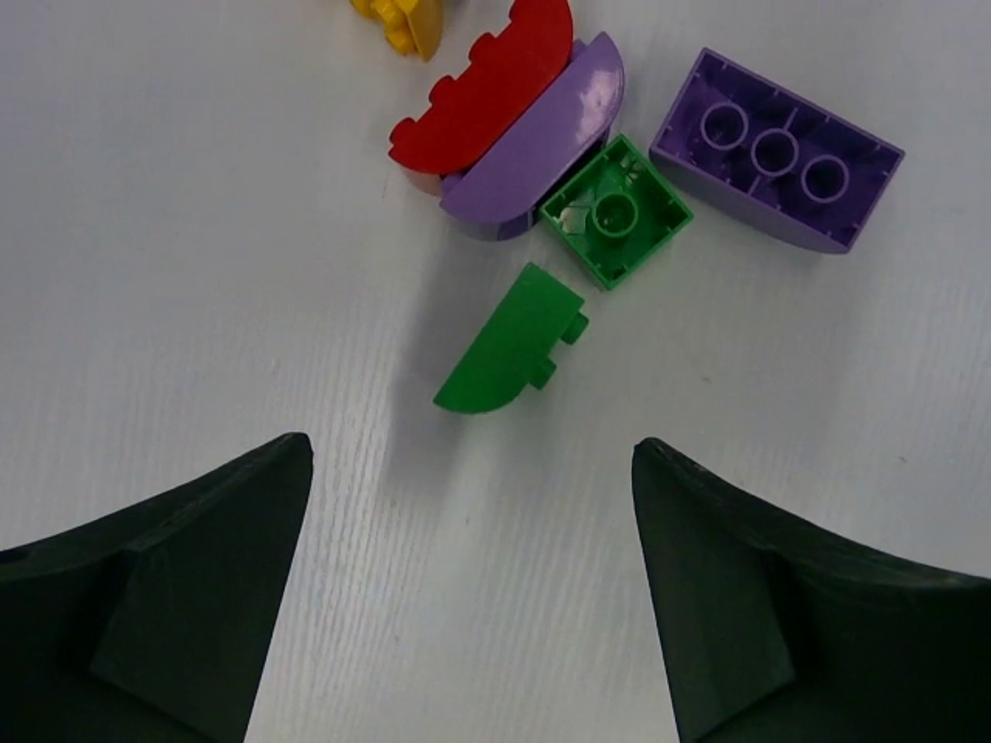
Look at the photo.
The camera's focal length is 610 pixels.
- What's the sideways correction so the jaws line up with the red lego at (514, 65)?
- 0.5 inches right.
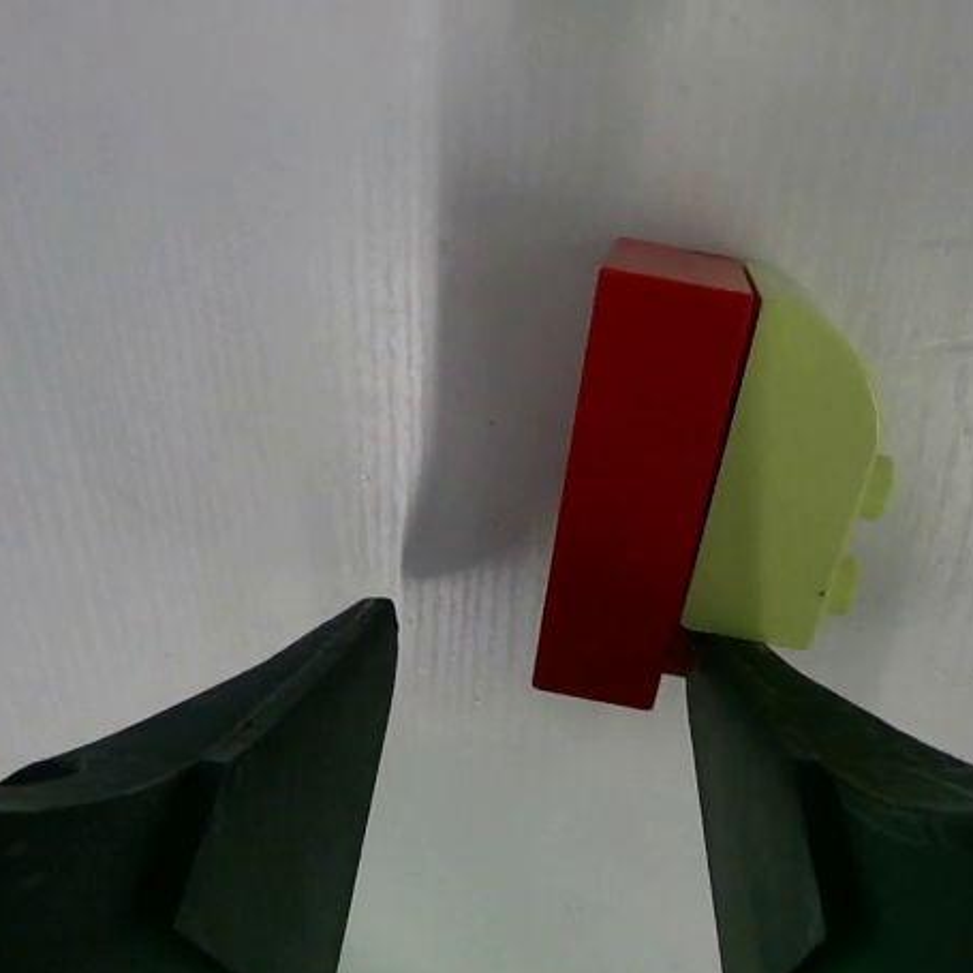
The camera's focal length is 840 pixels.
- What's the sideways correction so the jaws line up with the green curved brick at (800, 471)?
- 1.4 inches right.
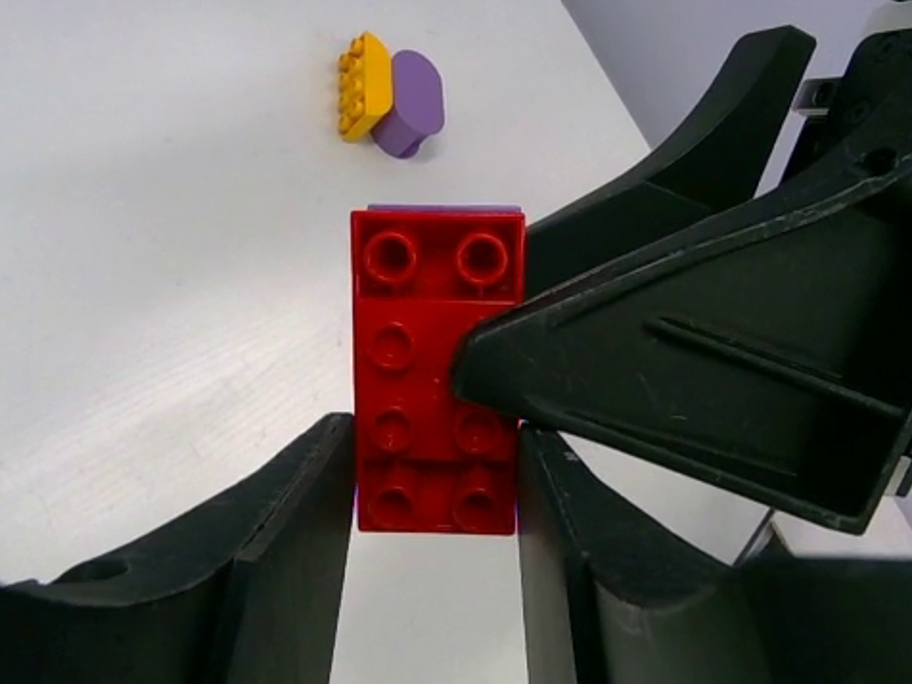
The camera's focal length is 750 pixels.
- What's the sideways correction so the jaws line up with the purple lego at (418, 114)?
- 0.9 inches left.
